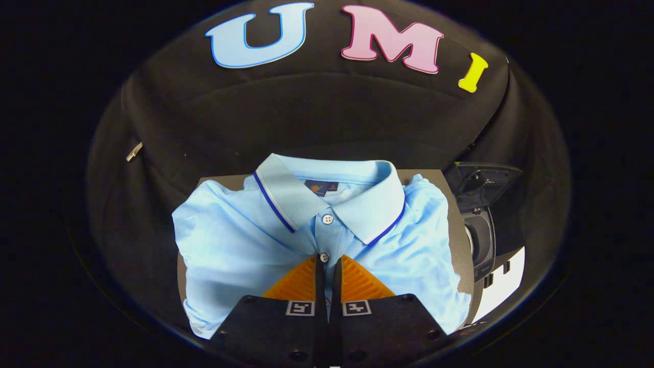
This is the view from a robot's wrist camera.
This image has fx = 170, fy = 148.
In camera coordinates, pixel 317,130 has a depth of 0.63 m.
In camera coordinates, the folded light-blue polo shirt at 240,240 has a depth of 0.16 m.
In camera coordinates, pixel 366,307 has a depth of 0.06 m.
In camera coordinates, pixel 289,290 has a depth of 0.08 m.
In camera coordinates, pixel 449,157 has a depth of 0.83 m.
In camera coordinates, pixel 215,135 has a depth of 0.56 m.
